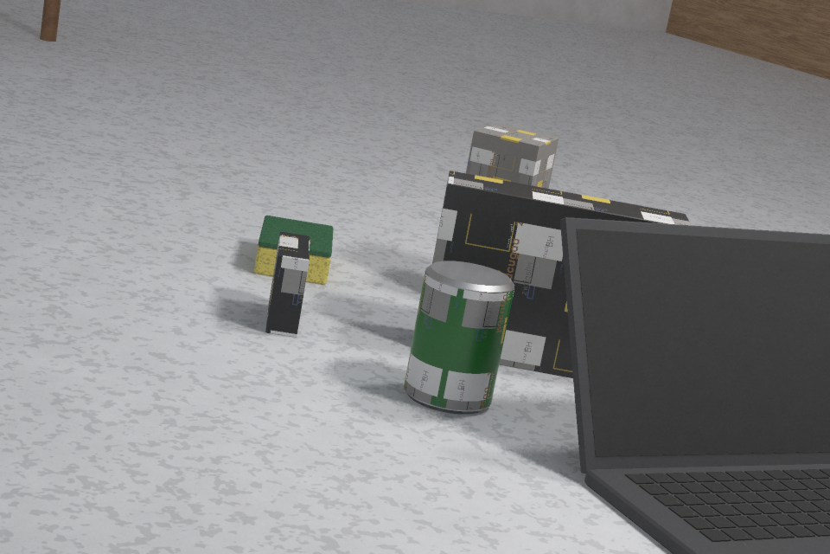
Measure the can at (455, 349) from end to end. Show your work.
True span ~ 12.4 cm
Edges: (443, 411), (472, 264)
Span in pixels = sqrt((472 - 443)**2 + (411 - 264)**2) = 150 px
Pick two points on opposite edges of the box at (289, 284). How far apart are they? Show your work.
True span ~ 2.8 cm
Edges: (272, 282), (304, 287)
Span in pixels = sqrt((304 - 272)**2 + (287 - 282)**2) = 32 px
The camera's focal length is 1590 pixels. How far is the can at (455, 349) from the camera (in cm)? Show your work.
Distance from the camera = focal length * true span / span in pixels = 1590 * 12.4 / 150 = 131.4 cm
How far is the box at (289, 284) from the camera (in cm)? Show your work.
Distance from the camera = focal length * true span / span in pixels = 1590 * 2.8 / 32 = 139.1 cm
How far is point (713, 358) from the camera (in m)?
1.261
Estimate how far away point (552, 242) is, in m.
1.402
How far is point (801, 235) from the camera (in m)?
1.332
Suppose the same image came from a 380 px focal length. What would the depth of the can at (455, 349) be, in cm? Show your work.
Distance from the camera = focal length * true span / span in pixels = 380 * 12.4 / 150 = 31.4 cm
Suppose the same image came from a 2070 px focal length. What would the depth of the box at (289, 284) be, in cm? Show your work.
Distance from the camera = focal length * true span / span in pixels = 2070 * 2.8 / 32 = 181.1 cm
